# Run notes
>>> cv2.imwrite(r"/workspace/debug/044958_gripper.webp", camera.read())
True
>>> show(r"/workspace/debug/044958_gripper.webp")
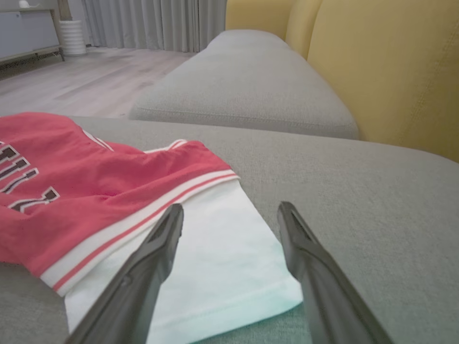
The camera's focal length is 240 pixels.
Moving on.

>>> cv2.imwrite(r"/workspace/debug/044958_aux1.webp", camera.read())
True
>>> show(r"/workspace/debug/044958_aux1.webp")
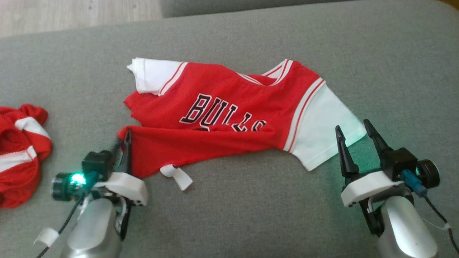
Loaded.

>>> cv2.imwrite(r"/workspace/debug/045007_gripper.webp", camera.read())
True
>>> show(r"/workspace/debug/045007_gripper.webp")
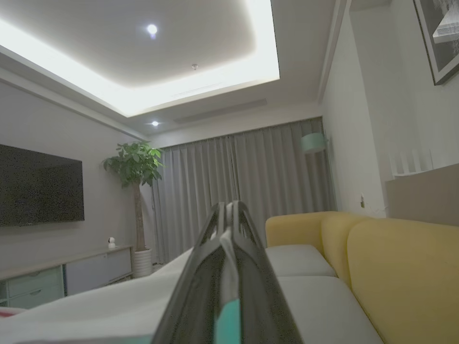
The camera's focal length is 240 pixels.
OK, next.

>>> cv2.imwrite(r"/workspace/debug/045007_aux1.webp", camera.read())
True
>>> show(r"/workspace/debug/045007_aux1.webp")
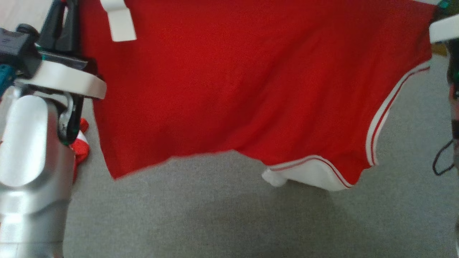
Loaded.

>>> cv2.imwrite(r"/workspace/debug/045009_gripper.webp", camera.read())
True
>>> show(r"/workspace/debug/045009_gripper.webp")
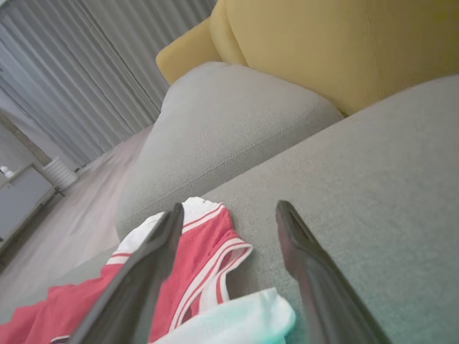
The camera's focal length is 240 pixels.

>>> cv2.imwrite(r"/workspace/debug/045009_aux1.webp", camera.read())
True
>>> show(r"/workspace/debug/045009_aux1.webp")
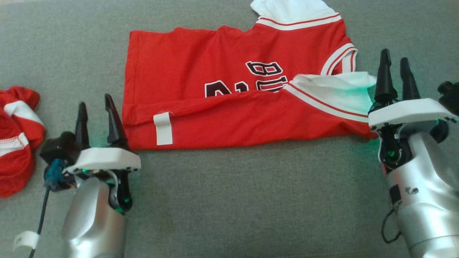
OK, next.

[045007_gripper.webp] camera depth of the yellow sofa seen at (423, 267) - 21.7 inches
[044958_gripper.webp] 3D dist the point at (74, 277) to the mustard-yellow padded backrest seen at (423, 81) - 23.1 inches
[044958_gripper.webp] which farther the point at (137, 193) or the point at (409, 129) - the point at (409, 129)
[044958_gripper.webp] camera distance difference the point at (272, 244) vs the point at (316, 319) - 4.2 inches
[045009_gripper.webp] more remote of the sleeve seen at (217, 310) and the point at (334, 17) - the point at (334, 17)
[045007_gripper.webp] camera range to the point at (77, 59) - 99.2 inches
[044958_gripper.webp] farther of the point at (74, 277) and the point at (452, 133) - the point at (452, 133)
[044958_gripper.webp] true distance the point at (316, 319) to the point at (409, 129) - 21.5 inches
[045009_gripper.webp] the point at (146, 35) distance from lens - 121.4 inches
